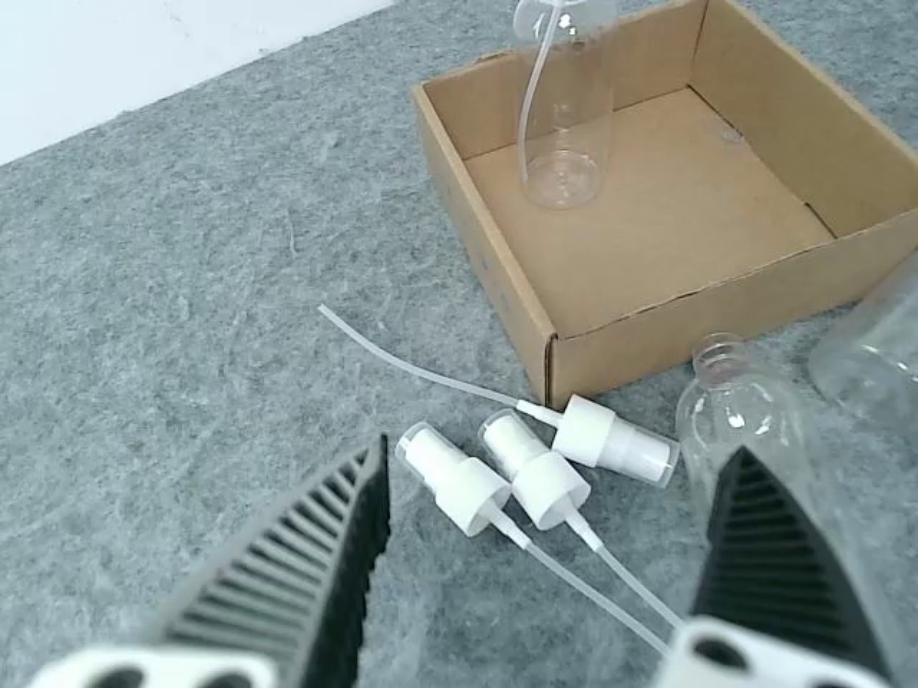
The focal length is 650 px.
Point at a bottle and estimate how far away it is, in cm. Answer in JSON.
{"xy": [562, 35], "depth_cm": 27.9}
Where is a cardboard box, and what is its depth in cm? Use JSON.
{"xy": [715, 230], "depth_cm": 32.4}
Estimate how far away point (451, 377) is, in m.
0.29
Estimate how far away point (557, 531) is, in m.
0.24
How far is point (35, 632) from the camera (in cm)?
25.6
